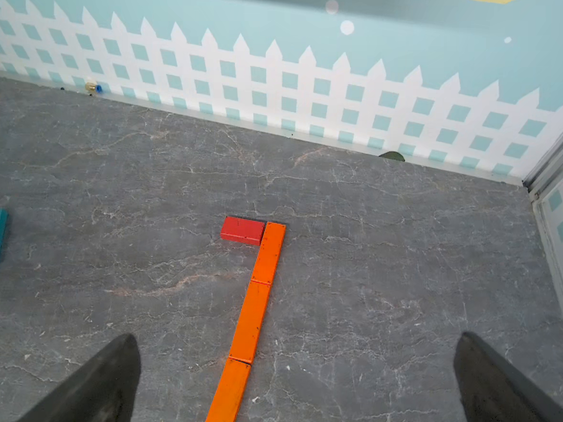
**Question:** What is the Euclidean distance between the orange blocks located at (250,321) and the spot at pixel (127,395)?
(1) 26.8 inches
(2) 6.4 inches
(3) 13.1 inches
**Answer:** 3

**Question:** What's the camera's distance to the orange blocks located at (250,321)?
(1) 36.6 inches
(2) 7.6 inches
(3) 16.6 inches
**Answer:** 3

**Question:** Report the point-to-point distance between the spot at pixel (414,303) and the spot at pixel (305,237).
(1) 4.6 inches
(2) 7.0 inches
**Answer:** 2

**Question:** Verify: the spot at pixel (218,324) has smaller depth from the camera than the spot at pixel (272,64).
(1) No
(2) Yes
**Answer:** 2

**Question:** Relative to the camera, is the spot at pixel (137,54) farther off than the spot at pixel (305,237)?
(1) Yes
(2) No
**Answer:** 1

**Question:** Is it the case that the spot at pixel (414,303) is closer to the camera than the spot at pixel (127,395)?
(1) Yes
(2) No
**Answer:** 2

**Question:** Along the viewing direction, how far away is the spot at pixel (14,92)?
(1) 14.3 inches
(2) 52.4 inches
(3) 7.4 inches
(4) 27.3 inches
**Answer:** 4

